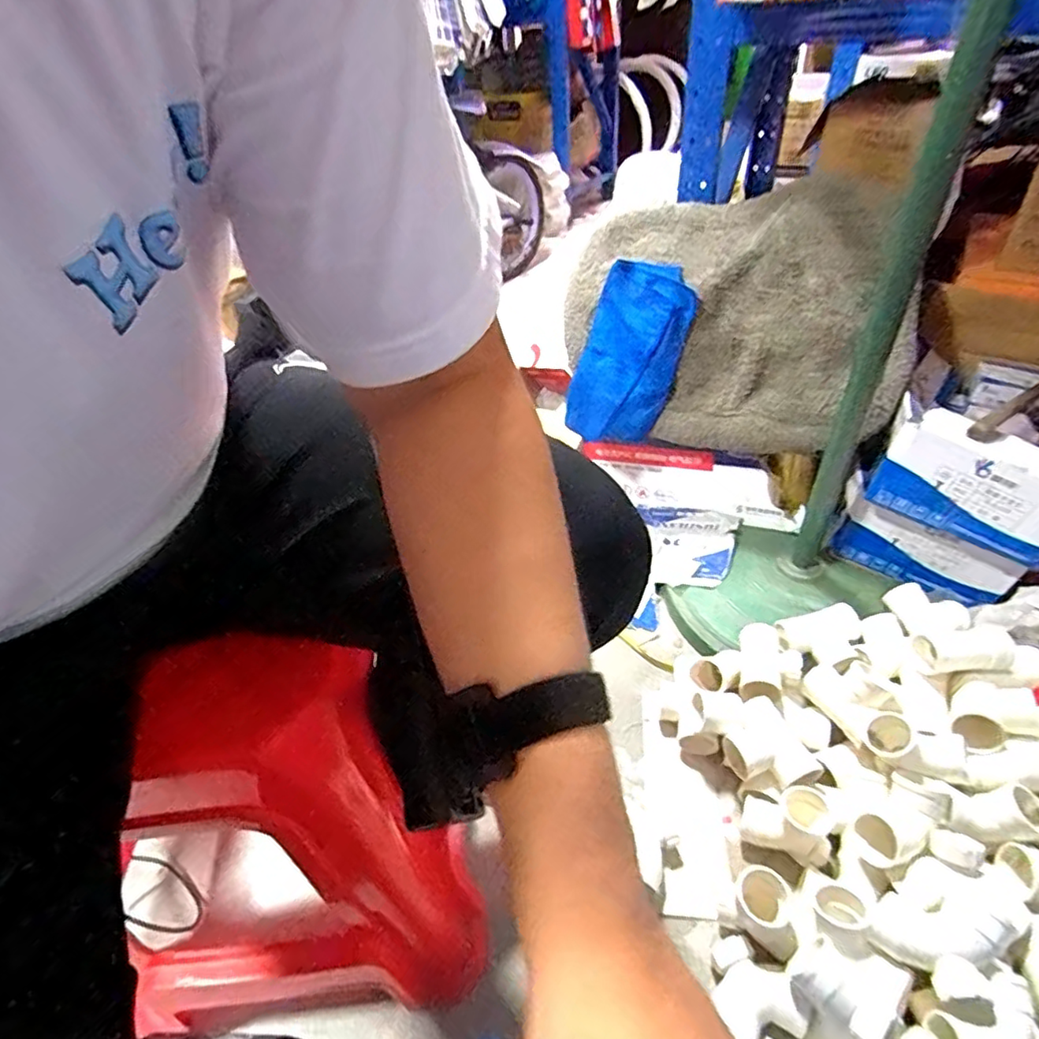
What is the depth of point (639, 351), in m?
1.009
